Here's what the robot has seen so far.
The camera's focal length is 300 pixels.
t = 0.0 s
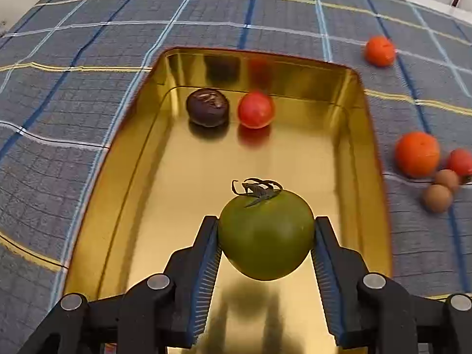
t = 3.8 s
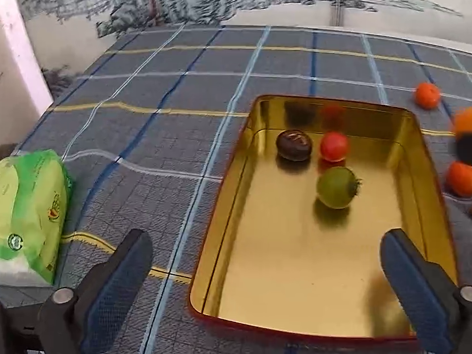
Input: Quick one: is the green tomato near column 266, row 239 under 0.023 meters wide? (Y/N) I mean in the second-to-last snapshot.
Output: N
